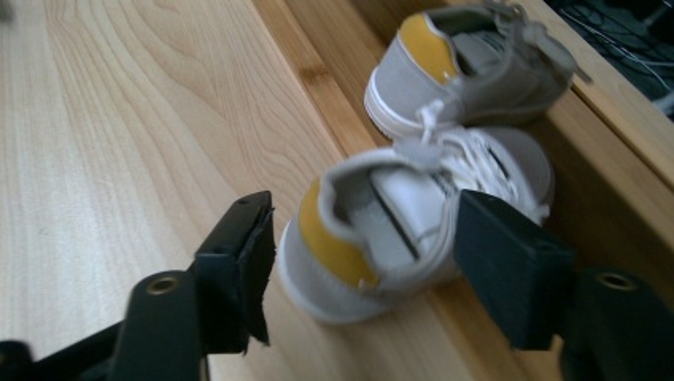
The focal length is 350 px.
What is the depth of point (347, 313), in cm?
16.3
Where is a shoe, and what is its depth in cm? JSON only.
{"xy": [471, 57], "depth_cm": 19.6}
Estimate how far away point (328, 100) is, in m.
0.24
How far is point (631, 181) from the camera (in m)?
0.25
